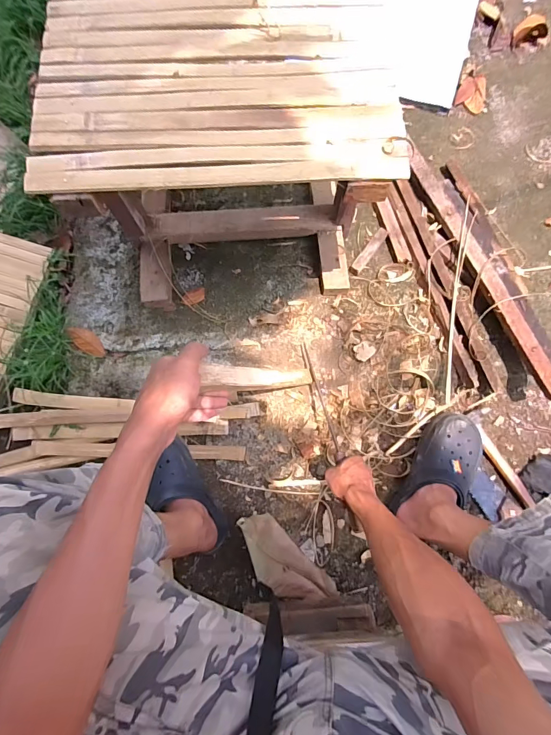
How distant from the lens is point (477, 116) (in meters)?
0.94

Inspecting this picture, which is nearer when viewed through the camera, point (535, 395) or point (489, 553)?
point (489, 553)

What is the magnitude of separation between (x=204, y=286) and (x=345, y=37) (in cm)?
51.2

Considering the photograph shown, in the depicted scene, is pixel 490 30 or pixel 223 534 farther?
pixel 490 30

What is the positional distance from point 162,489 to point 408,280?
0.68m

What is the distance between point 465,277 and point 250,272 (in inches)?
18.60

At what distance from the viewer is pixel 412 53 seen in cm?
94.7

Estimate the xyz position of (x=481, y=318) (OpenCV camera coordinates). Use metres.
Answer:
(0.449, -0.107, 0.816)

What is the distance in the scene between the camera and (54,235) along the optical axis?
901 millimetres

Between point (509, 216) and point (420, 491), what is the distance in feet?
2.20

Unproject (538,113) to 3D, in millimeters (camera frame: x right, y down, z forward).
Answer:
(666, -644, 935)

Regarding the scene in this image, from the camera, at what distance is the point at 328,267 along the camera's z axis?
0.82 meters

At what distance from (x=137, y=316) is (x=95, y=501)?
1.932ft

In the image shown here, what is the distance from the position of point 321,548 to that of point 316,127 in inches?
29.42

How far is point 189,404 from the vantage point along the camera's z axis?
1.241 ft

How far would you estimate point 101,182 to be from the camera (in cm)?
49.1

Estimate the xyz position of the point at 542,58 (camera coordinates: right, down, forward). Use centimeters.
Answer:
(69.7, -80.8, 96.3)

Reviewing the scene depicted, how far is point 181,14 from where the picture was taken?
0.55 m

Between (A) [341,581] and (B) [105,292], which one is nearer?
(A) [341,581]

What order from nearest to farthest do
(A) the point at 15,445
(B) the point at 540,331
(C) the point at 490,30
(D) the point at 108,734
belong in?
(D) the point at 108,734 → (B) the point at 540,331 → (A) the point at 15,445 → (C) the point at 490,30

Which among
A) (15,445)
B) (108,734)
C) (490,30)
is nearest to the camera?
(108,734)

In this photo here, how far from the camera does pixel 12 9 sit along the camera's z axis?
100.6 cm

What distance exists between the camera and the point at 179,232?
83.1cm
